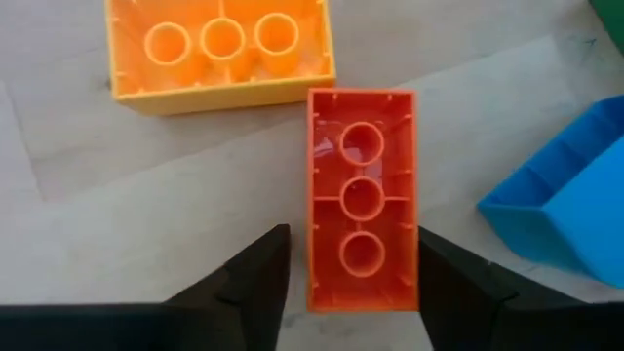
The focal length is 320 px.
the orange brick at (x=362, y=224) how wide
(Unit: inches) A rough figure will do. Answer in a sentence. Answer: To grasp the orange brick at (x=362, y=224), the gripper must open about 1 inch.
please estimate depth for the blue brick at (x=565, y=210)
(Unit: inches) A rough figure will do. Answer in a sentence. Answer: The range from the camera to the blue brick at (x=565, y=210) is 3 inches.
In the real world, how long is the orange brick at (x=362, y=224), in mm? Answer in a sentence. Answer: A ruler laid along the orange brick at (x=362, y=224) would read about 58 millimetres.
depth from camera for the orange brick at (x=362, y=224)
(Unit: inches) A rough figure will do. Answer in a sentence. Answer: In this image, the depth of the orange brick at (x=362, y=224) is roughly 3 inches.
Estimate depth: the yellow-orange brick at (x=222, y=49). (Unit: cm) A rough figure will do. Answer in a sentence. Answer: The distance from the camera to the yellow-orange brick at (x=222, y=49) is 9 centimetres.
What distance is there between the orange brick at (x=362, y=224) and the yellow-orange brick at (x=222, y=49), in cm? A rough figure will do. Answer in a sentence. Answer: The actual distance between the orange brick at (x=362, y=224) and the yellow-orange brick at (x=222, y=49) is close to 6 centimetres.
